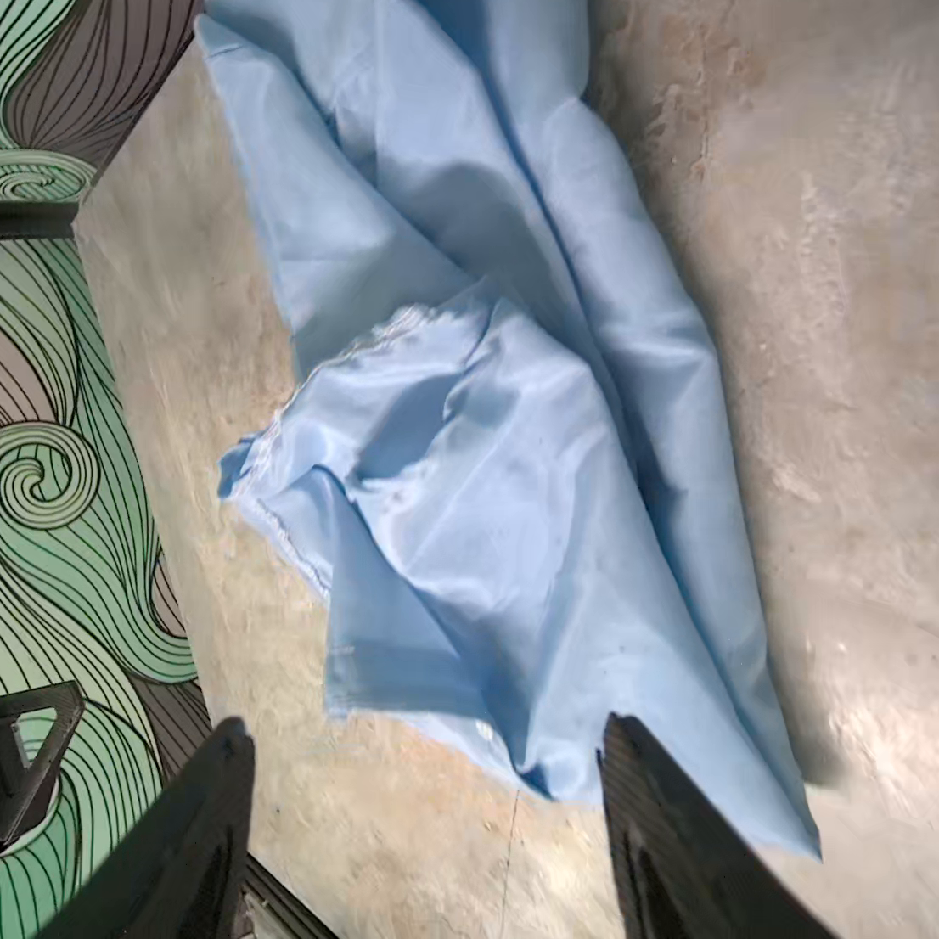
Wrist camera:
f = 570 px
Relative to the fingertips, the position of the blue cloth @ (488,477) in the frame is higher.
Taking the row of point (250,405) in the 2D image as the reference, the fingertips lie below it.
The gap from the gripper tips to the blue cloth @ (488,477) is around 5 in.
